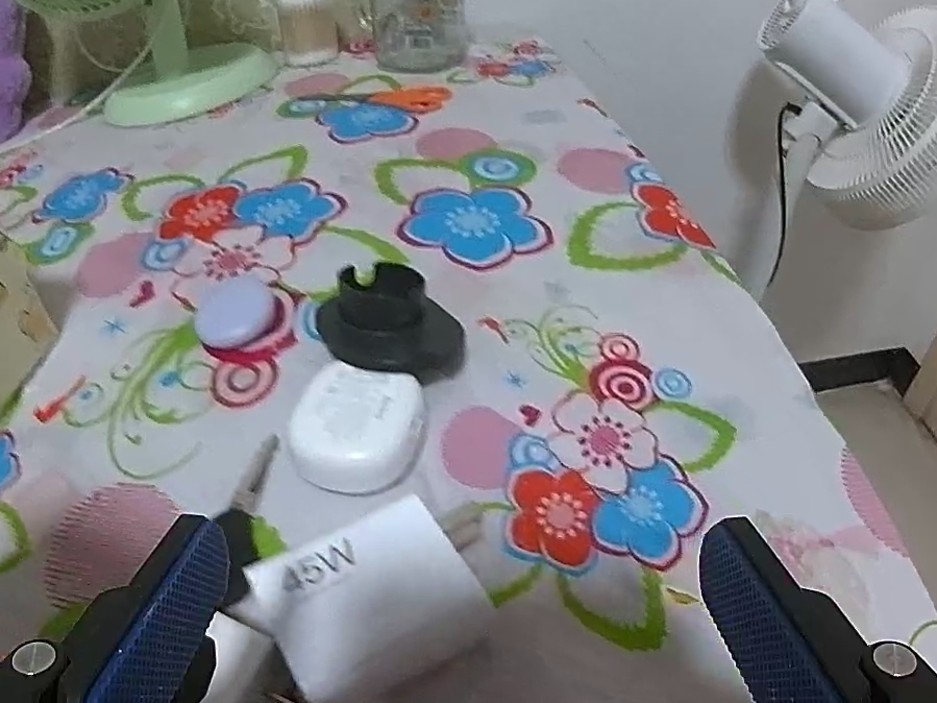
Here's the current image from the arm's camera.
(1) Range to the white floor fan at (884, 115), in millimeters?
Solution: about 533 mm
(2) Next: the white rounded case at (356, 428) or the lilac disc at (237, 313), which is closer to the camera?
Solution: the white rounded case
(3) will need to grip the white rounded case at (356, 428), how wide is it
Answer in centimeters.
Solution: about 4.6 cm
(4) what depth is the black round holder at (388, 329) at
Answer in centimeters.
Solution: about 24.7 cm
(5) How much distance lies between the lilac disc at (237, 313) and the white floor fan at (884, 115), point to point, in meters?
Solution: about 0.642 m
